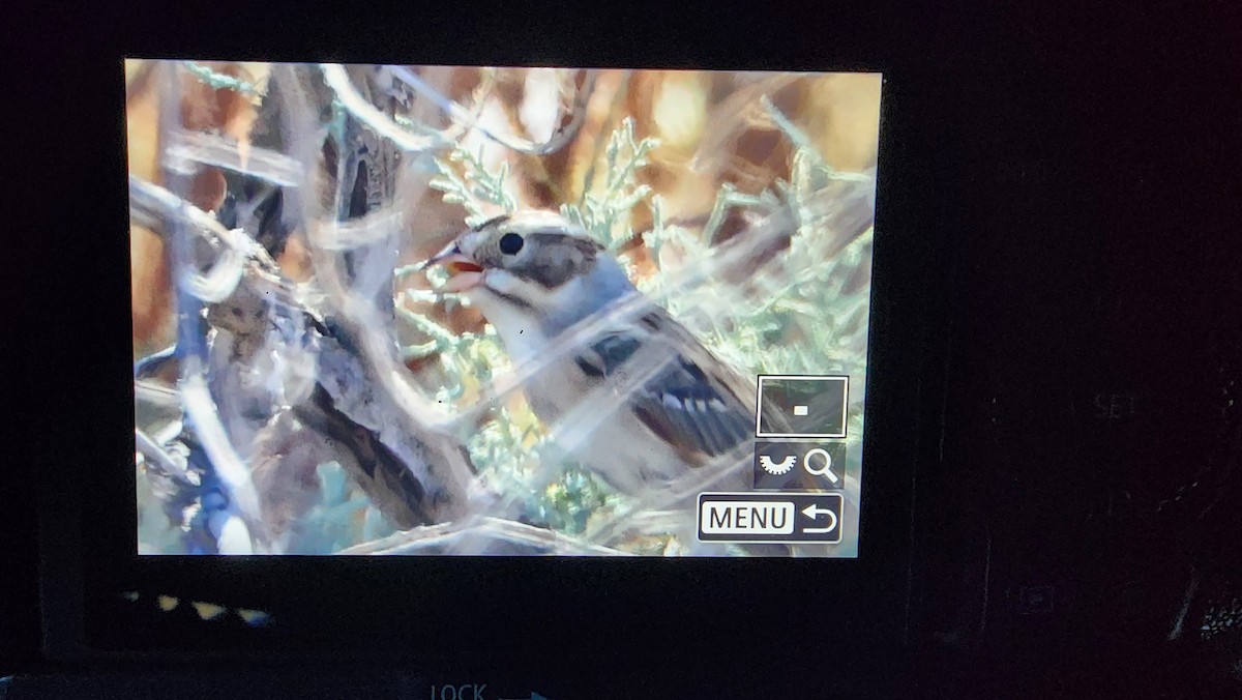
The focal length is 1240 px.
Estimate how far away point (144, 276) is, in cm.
10.2
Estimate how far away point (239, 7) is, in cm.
10.0
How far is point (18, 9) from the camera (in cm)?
9.9
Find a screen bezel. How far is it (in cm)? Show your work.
Pixel: (516, 584)
Opposite edges: (45, 565), (920, 423)
Apparent span = sqrt((920 - 45)^2 + (565 - 423)^2) = 886 px
Physical span ≈ 7.6 cm
Distance from the camera = focal length * physical span / apparent span = 1240 * 7.6 / 886 = 10.6 cm
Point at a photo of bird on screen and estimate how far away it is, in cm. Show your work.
Pixel: (492, 302)
Opposite edges: (138, 321), (864, 284)
Apparent span = sqrt((864 - 138)^2 + (321 - 284)^2) = 727 px
Physical span ≈ 6.1 cm
Distance from the camera = focal length * physical span / apparent span = 1240 * 6.1 / 727 = 10.4 cm
